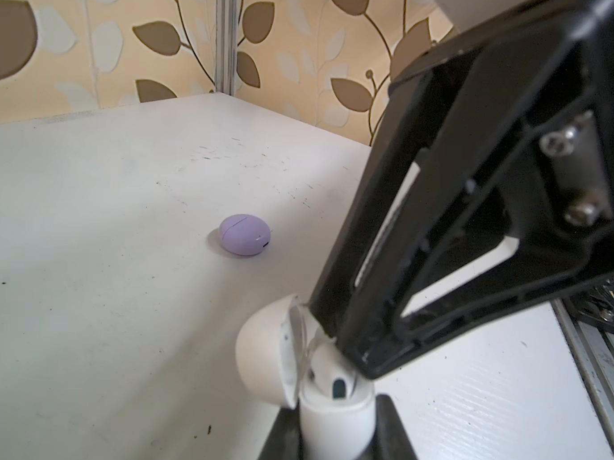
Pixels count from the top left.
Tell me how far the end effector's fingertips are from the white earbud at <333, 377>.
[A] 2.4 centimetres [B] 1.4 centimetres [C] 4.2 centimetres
[A] 2.4 centimetres
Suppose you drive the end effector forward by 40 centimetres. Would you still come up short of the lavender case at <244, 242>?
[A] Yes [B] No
[B] No
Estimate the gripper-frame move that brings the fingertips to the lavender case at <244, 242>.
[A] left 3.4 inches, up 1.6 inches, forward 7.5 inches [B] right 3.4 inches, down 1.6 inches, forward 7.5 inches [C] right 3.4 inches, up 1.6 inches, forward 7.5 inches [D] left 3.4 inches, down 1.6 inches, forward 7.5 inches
[D] left 3.4 inches, down 1.6 inches, forward 7.5 inches
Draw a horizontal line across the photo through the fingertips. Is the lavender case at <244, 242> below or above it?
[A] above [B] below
[A] above
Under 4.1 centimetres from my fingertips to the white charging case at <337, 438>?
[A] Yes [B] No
[A] Yes
